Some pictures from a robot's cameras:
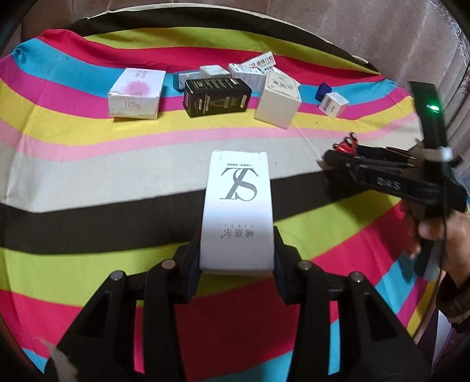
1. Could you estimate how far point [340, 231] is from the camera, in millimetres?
173 millimetres.
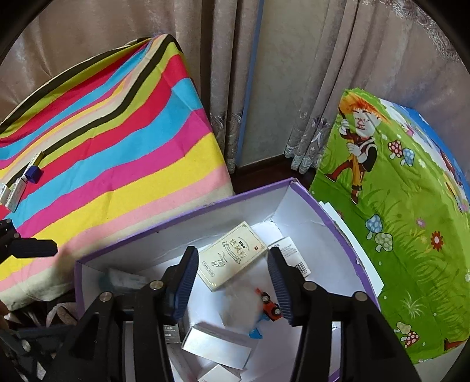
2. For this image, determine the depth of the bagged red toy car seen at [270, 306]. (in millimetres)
Close to 210 millimetres.
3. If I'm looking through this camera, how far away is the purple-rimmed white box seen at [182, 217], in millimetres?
Roughly 186 millimetres from the viewpoint.
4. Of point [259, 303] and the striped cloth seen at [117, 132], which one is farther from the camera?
The striped cloth seen at [117, 132].
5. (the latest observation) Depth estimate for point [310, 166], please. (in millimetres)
It's 964 millimetres away.
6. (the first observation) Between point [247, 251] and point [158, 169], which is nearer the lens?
I'd say point [247, 251].
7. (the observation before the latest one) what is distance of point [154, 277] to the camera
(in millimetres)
Approximately 66 millimetres.
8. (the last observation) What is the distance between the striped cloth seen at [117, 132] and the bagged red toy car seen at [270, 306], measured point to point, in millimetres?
Approximately 374 millimetres.
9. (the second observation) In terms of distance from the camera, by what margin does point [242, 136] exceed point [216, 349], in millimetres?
Point [242, 136] sits 551 millimetres further back.
